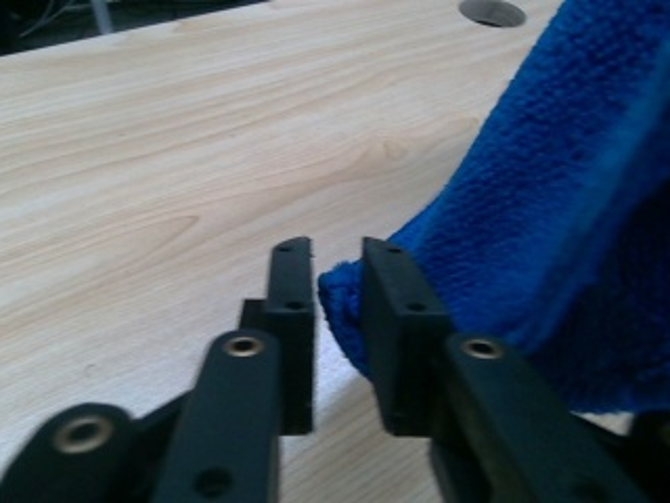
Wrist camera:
* **spatial distance the spot at (356,340) to the spot at (122,189) (cm):** 13.8
* **closer one (the spot at (122,189), the spot at (453,24)):** spot at (122,189)
* **the spot at (411,189) depth estimate (cm):** 21.7
* **farther item, the spot at (578,55) vs the spot at (80,219):** spot at (80,219)
* **the spot at (356,340) depth estimate (cm):** 11.6
* **sensor-to-spot at (470,365) distance (cm):** 6.8
* **real distance the spot at (470,365) to the spot at (80,219) (cm):** 17.4
